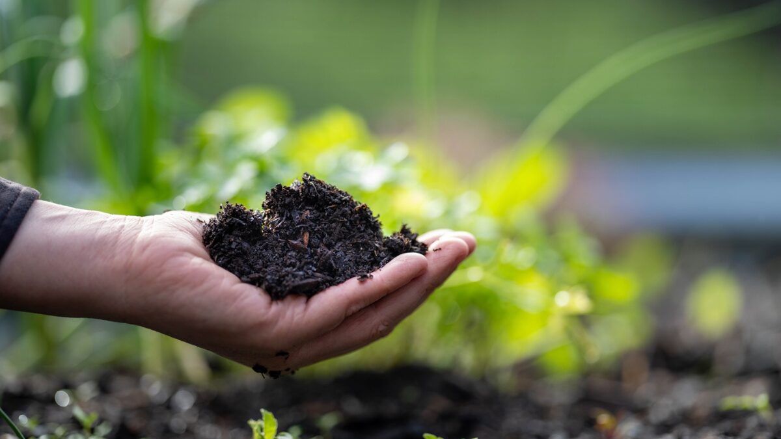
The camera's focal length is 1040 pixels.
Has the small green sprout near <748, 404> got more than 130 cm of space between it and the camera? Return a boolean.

false

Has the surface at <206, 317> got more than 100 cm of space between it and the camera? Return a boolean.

false

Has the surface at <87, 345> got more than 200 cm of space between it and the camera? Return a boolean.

false

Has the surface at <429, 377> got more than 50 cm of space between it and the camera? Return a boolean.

true

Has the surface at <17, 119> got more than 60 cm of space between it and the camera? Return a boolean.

true

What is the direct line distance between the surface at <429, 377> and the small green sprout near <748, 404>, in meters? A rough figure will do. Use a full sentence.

The straight-line distance between the surface at <429, 377> and the small green sprout near <748, 404> is 0.26 m.

